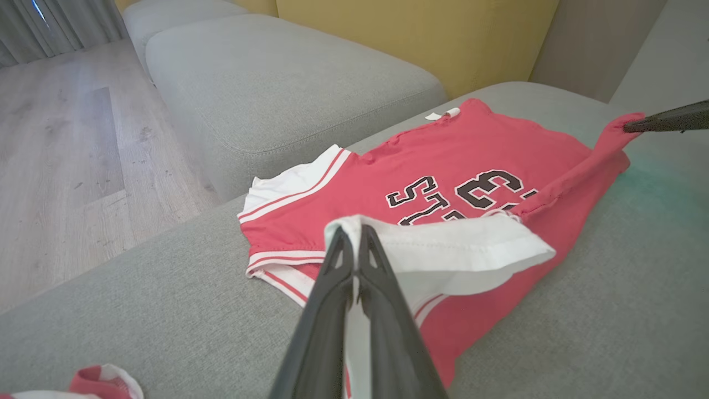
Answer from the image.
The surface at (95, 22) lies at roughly 220.0 centimetres from the camera.
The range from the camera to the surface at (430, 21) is 67.1 centimetres.
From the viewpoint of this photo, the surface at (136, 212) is 82.9 centimetres away.
